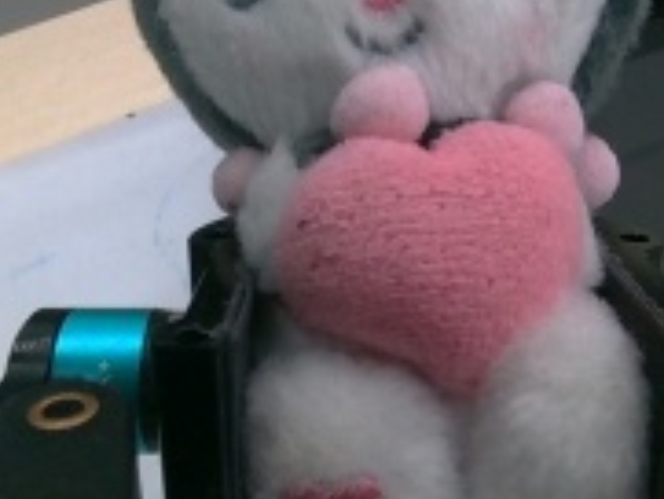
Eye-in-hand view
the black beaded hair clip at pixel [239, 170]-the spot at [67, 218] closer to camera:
black beaded hair clip not found
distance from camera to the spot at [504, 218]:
82 mm
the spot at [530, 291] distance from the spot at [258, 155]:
37 mm
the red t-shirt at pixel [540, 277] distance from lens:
not in frame
